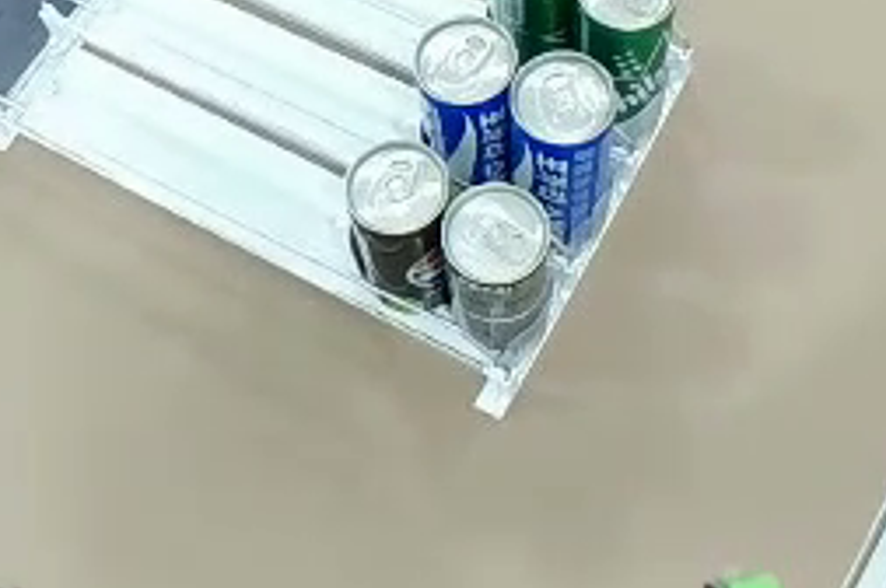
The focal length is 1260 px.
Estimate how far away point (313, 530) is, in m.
0.671
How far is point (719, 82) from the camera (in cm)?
75.2
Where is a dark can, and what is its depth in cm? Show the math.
Pixel: (400, 187)
Edge pixels: (351, 225), (439, 225)
Size in the image = 439 - 351 = 88 px
Real size ≈ 4.2 cm
Depth = focal length * real size / size in the image = 1260 * 4.2 / 88 = 60.1 cm
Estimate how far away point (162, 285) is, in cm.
73.9
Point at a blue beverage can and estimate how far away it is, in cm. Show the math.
Pixel: (562, 92)
Edge pixels: (516, 148), (611, 148)
Size in the image = 611 - 516 = 95 px
Real size ≈ 4.6 cm
Depth = focal length * real size / size in the image = 1260 * 4.6 / 95 = 61.0 cm
